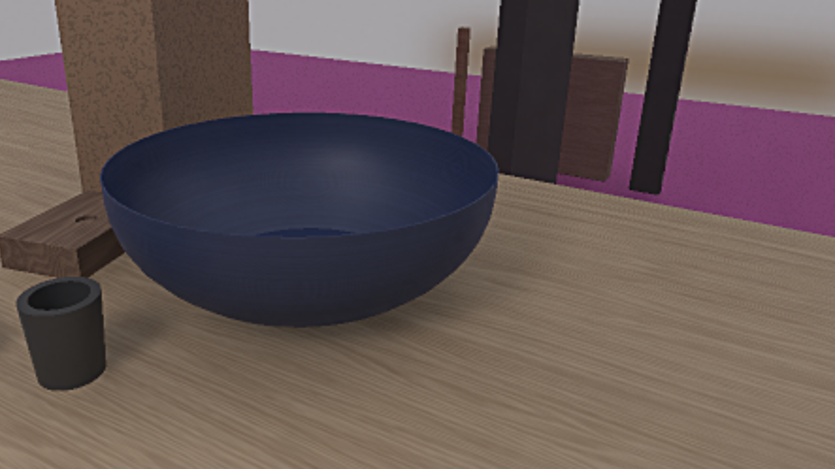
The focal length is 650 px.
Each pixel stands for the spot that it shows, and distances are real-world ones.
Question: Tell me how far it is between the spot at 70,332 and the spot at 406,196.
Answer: ~0.264 m

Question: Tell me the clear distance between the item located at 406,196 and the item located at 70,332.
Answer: ~0.023 m

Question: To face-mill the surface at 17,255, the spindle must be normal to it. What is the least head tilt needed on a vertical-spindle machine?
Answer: ~90°

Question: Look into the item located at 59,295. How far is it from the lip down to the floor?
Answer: ~0.038 m

